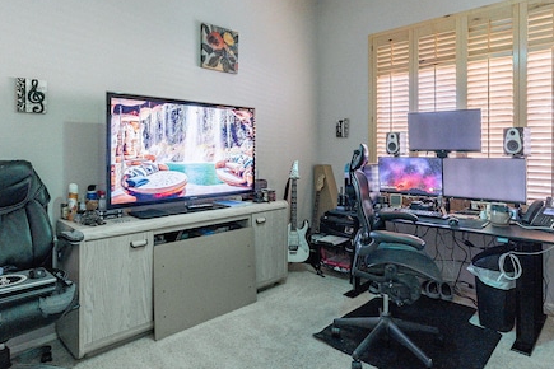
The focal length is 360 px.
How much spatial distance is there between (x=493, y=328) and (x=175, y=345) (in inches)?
82.4

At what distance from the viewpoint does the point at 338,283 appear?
11.1 feet

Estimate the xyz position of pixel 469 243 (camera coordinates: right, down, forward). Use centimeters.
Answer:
(154, 46, 296)

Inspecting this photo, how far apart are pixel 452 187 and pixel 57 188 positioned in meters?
2.91

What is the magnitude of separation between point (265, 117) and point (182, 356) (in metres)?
2.22

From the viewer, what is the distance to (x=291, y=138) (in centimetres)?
390

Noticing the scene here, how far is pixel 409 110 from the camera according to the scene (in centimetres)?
344

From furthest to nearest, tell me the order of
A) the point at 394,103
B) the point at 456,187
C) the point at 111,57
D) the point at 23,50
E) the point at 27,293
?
the point at 394,103 > the point at 456,187 > the point at 111,57 > the point at 23,50 > the point at 27,293

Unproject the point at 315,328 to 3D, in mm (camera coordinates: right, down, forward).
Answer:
(256, 958, 2540)

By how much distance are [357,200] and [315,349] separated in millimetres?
934

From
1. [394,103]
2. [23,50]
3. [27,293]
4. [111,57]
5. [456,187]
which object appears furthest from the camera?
[394,103]

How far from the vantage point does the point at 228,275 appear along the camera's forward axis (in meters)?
2.75

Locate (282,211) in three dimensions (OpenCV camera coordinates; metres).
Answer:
(0.04, 0.23, 3.21)

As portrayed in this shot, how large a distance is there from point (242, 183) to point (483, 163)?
6.29 feet

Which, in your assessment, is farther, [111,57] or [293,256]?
[293,256]

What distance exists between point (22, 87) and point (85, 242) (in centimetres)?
102

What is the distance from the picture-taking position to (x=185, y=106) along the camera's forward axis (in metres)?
2.64

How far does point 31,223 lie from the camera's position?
2.03m

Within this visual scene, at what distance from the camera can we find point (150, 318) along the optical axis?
240 cm

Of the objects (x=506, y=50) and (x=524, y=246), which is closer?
(x=524, y=246)

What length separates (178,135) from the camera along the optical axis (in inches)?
103

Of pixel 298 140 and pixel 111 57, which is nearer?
pixel 111 57

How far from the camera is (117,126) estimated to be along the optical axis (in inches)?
90.1
